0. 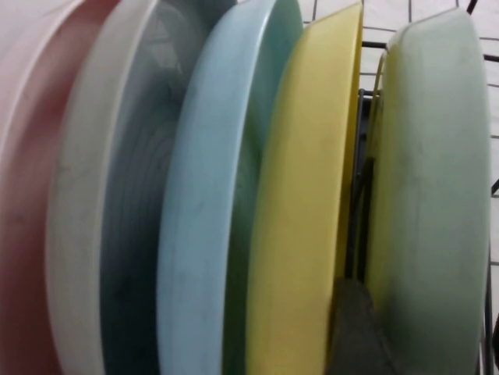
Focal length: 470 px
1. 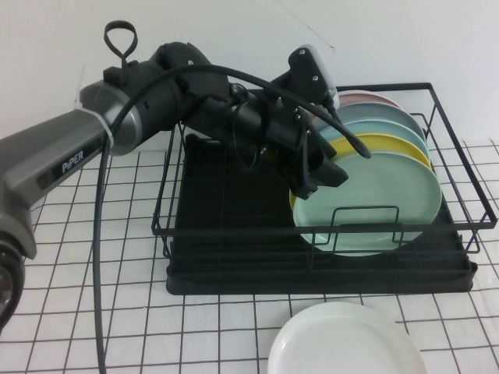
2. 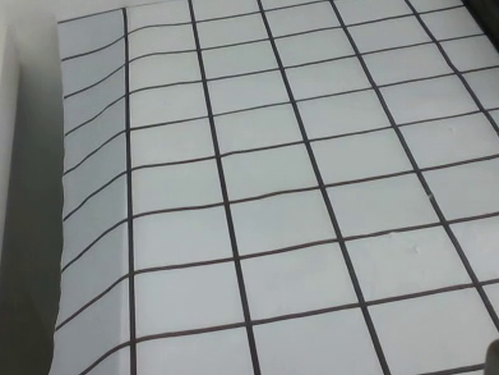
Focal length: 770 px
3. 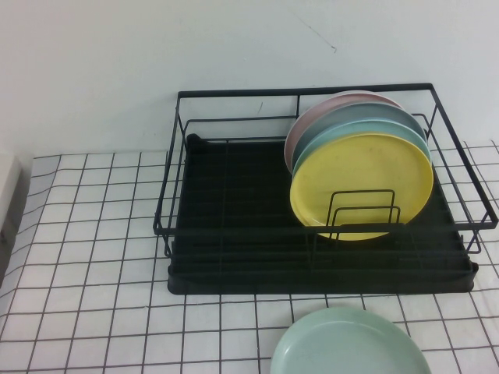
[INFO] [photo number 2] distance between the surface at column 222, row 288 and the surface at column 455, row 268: 0.095 m
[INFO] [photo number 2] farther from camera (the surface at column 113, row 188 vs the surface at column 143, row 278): the surface at column 113, row 188
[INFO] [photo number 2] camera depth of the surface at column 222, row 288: 0.307 m
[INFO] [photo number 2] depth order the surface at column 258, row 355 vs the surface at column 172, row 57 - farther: the surface at column 172, row 57
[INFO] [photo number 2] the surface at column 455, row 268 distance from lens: 0.314 m
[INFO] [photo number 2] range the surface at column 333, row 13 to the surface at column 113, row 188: 0.200 m
